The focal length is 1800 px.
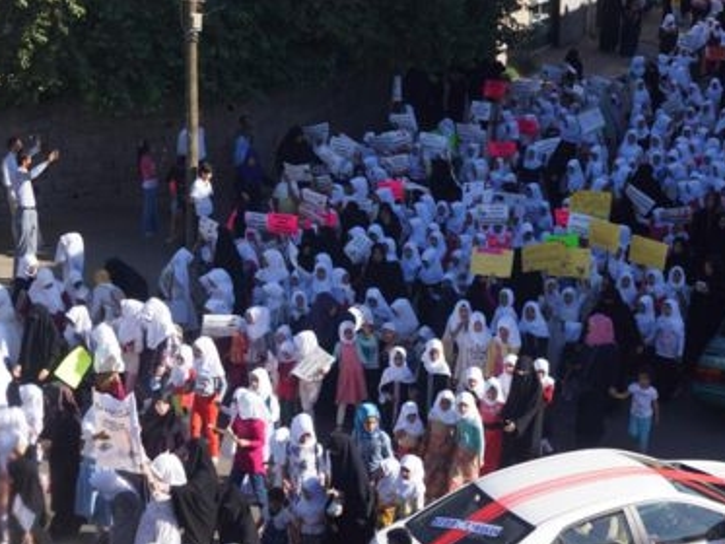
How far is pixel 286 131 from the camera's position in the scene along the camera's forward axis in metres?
25.1

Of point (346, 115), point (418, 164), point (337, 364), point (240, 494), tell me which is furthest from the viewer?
point (346, 115)

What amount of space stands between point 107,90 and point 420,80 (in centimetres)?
612

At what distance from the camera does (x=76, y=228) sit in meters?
22.0

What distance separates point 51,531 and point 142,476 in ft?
4.65

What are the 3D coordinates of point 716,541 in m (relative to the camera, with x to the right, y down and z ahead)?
(2.28, 1.73, 11.57)

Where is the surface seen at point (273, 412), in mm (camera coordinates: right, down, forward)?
(-661, 1042, 13309)

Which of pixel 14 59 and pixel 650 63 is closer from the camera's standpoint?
pixel 14 59

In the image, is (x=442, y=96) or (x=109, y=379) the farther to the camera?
(x=442, y=96)

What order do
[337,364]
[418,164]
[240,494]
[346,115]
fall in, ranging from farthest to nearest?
1. [346,115]
2. [418,164]
3. [337,364]
4. [240,494]

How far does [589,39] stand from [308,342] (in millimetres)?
21967

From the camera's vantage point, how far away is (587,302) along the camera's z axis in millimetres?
16187

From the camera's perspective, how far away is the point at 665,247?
15.7m

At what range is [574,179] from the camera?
20076 mm

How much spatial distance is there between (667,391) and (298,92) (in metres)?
10.4

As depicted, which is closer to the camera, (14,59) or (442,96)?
(14,59)

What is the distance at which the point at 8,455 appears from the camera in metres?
12.3

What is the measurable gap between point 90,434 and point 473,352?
3.69m

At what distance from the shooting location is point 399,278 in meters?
16.4

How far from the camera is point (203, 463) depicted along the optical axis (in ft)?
38.9

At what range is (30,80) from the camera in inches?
837

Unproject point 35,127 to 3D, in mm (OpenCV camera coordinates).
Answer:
(-4018, -1782, 22176)

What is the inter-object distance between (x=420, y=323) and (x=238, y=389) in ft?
9.19
